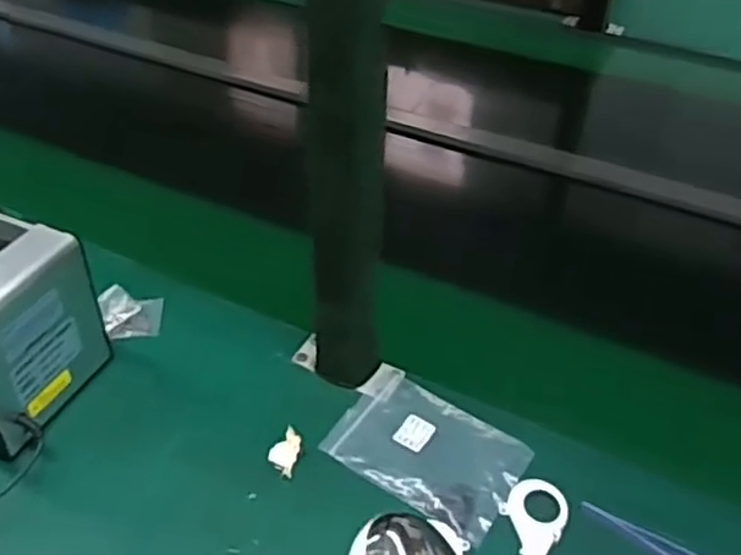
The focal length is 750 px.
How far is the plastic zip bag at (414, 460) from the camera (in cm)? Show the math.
Edge pixels: (343, 413), (499, 515)
Actual size ≈ 15.4 cm
Size in pixels = √((499 − 343)² + (515 − 413)²) = 186 px
Distance from the camera = focal length × actual size / size in pixels = 750 × 15.4 / 186 = 62.1 cm
